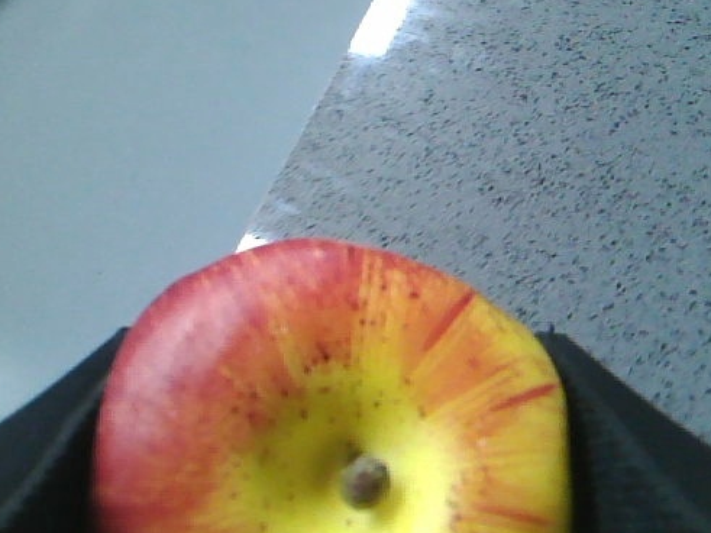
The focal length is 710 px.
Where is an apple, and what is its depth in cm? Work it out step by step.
Location: (320, 406)
Endpoints: (102, 406), (564, 406)
Apparent size = 564 - 102 = 462 px
Real size ~ 5.8 cm
Depth = focal length * real size / apparent size = 710 * 5.8 / 462 = 8.9 cm
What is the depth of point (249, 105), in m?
1.35
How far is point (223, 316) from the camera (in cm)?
9.0
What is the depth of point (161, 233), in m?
1.24
